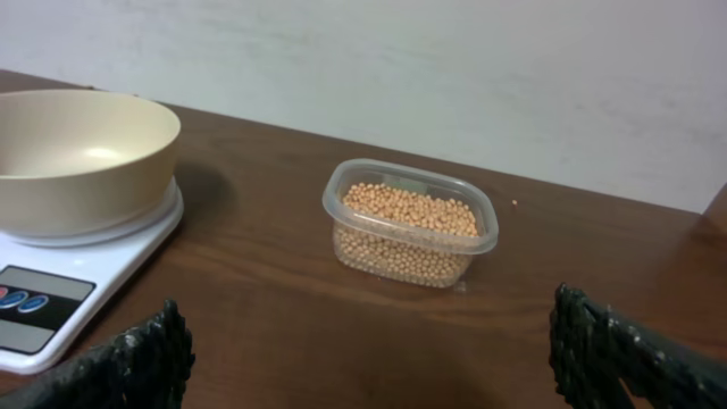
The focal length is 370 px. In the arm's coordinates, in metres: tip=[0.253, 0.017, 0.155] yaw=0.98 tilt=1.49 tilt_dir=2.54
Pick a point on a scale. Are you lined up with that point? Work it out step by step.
Scale: pixel (64, 273)
Going straight down, the gripper lands: below the picture
Gap right in the picture ≈ -0.197 m
Gap up in the picture ≈ 0.139 m
Picture right, in the arm's axes = (cos(yaw), sin(yaw)) = (cos(0.98), sin(0.98)) = (0.557, 0.830)
Picture up, in the arm's axes = (-sin(yaw), cos(yaw)) = (-0.830, 0.557)
Move = gap right × picture right + gap up × picture up = -0.197 × (0.557, 0.830) + 0.139 × (-0.830, 0.557) = (-0.225, -0.086) m
Goal = tip + move = (0.253, 0.017) + (-0.225, -0.086) = (0.028, -0.069) m
Length of the move = √((-0.225)² + (-0.086)²) = 0.241 m
Lined up (within 0.02 m)? 0.241 ≥ 0.02, so no
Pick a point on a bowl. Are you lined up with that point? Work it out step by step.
Bowl: pixel (89, 155)
Going straight down, the gripper lands: below the picture
Gap right in the picture ≈ -0.253 m
Gap up in the picture ≈ 0.266 m
Picture right, in the arm's axes = (cos(yaw), sin(yaw)) = (cos(0.98), sin(0.98)) = (0.557, 0.830)
Picture up, in the arm's axes = (-sin(yaw), cos(yaw)) = (-0.830, 0.557)
Move = gap right × picture right + gap up × picture up = -0.253 × (0.557, 0.830) + 0.266 × (-0.830, 0.557) = (-0.362, -0.062) m
Goal = tip + move = (0.253, 0.017) + (-0.362, -0.062) = (-0.109, -0.045) m
Length of the move = √((-0.362)² + (-0.062)²) = 0.367 m
Lined up (within 0.02 m)? 0.367 ≥ 0.02, so no
